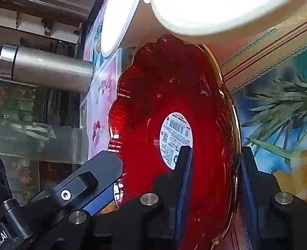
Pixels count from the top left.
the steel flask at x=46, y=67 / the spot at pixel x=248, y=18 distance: 40.6 centimetres
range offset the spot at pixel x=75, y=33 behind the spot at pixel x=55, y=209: 286.7 centimetres
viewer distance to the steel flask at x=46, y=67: 39.6 centimetres
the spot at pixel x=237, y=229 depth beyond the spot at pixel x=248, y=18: 6.0 centimetres
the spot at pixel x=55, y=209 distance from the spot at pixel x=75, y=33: 329.5 centimetres
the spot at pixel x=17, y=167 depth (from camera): 272.0 centimetres
